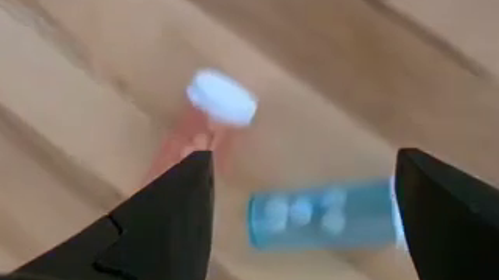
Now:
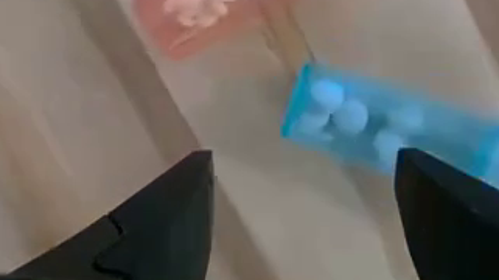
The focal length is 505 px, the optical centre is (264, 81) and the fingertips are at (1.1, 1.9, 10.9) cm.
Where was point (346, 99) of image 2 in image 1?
[291, 204]
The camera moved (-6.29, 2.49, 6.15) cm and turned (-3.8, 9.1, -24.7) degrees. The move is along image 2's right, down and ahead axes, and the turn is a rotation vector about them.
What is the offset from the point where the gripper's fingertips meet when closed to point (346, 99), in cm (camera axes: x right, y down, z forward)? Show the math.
In image 1: (291, 204)
Lens distortion: small
With the camera's turn undone = (291, 204) rotated by (3.8, -9.1, 24.7) degrees = (166, 154)
Shift in x = 166 - 346 = -180 px
Pixels from centre = 166 - 264 = -98 px
Depth = (focal length * move right - pixels from centre * move ahead) / shift = (505 * (-6.29) - (-98) * 6.15) / (-180) = (-3176.45 - (-602.7)) / (-180) = -2573.75 / (-180) = 14.3 cm
Right of the camera = (x - centre x) * depth / focal length = (346 - 264) * 14.3 / 505 = 2.3 cm
Down from the camera = (y - centre y) * depth / focal length = (99 - 81) * 14.3 / 505 = 0.5 cm
Offset = (right, down, depth) - fingertips = (2.3, 0.5, 14.3) - (1.1, 1.9, 10.9) = (1.2, -1.4, 3.4) cm
Would the fingertips close on that exact spot? no
